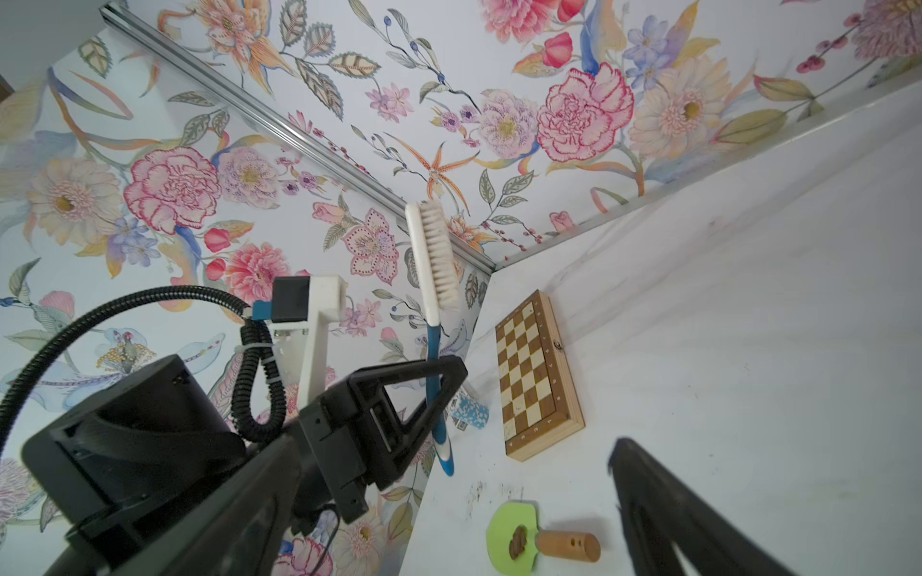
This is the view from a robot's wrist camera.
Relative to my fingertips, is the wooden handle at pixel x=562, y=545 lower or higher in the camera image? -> Lower.
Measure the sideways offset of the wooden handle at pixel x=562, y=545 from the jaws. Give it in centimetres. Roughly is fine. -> Right 12 cm.
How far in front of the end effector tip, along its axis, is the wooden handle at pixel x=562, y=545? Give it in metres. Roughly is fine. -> 0.12 m.
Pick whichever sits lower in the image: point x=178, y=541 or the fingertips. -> Point x=178, y=541.
